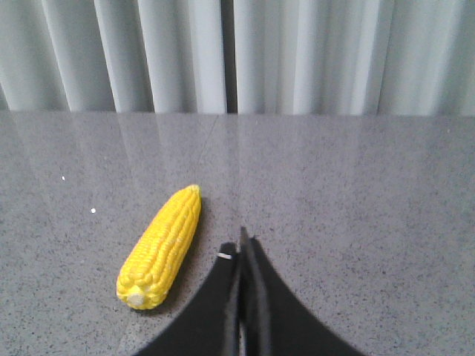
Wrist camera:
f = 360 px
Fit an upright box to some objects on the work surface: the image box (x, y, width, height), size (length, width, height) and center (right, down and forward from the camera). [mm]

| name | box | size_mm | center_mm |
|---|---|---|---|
| yellow toy corn | [117, 185, 84, 124] | [165, 43, 49] | [-66, 65, 387] |

